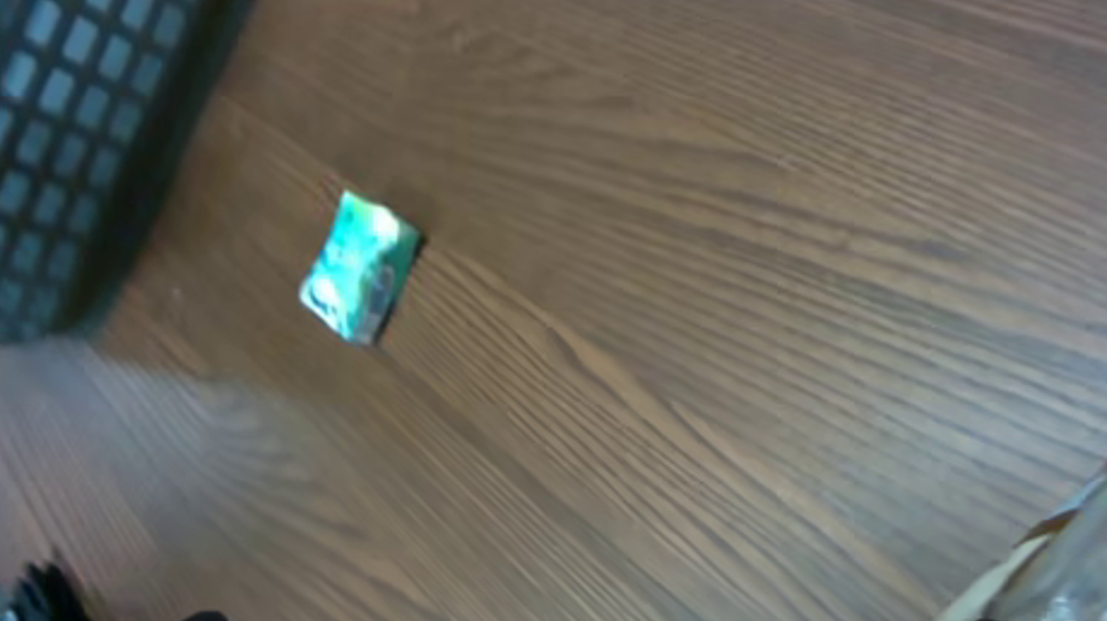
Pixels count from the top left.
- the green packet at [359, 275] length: 3 inches
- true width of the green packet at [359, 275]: 2 inches
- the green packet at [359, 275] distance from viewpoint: 17 inches
